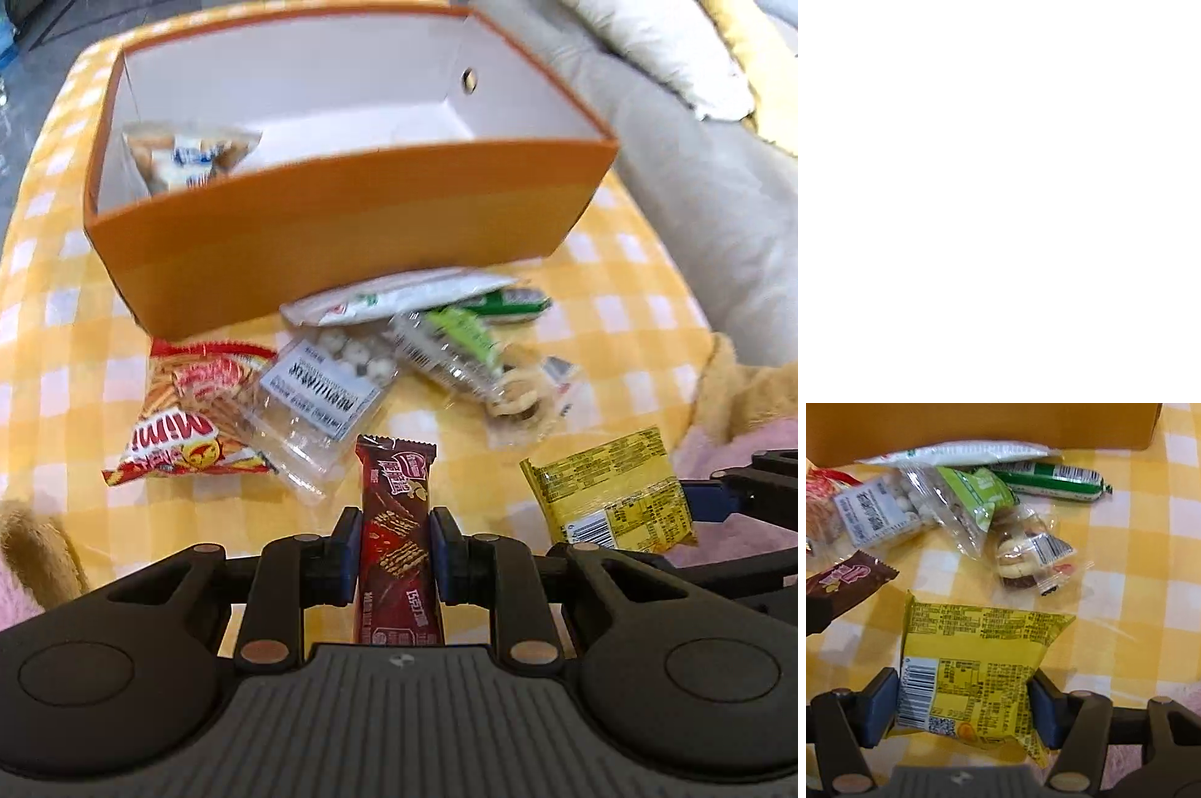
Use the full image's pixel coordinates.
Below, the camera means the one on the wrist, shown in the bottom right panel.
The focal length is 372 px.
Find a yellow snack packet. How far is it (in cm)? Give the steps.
Location: (978, 666)
Edges: (965, 743), (991, 607)
Apparent size = sqrt((991 - 965)^2 + (743 - 607)^2) = 138 px
Real size: about 5.0 cm
Depth = focal length * real size / apparent size = 372 * 5.0 / 138 = 13.5 cm
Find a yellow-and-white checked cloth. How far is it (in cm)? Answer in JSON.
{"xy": [1190, 532], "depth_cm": 21.4}
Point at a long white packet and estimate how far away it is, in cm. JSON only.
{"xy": [959, 453], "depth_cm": 22.3}
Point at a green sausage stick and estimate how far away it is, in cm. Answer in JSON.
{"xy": [1046, 480], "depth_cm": 23.3}
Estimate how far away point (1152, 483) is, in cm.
23.2
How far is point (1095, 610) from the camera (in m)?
0.217
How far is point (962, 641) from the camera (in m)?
0.133
